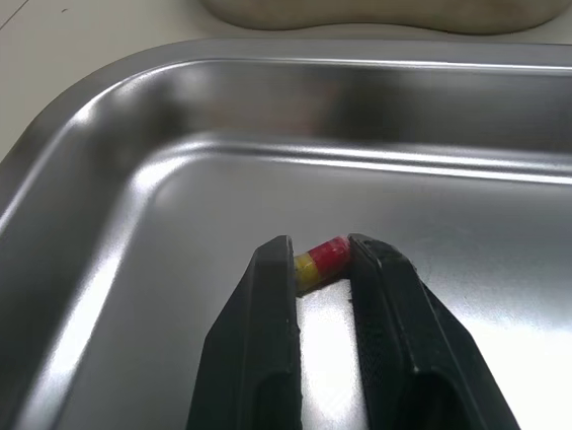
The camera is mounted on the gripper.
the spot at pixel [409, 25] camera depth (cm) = 15
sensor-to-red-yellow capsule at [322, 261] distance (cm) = 9
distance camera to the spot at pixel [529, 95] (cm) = 11
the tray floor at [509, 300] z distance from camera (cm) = 10
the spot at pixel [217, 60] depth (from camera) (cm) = 12
